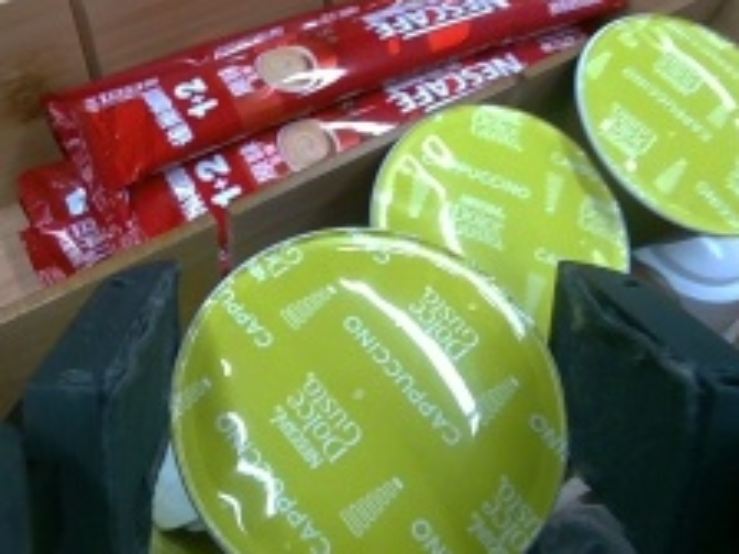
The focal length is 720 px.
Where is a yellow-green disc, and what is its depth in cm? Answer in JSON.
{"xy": [489, 186], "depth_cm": 13.6}
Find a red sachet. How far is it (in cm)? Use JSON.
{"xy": [150, 123], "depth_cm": 15.9}
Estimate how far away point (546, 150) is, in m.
0.142
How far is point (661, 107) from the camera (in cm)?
14.5
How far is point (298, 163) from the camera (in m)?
0.164
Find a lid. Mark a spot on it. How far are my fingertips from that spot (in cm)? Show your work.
Where the fingertips would meet: at (358, 318), depth ≈ 11.2 cm
Lid: at (367, 410), depth ≈ 8.6 cm
Forward = object depth - fingertip depth = 8.6 - 11.2 = -2.6 cm
Right of the fingertips ≈ -0.1 cm
Down from the fingertips ≈ 0.9 cm
Distance = sqrt(forward^2 + right^2 + down^2) = sqrt((-2.6)^2 + (-0.1)^2 + 0.9^2) = 2.8 cm
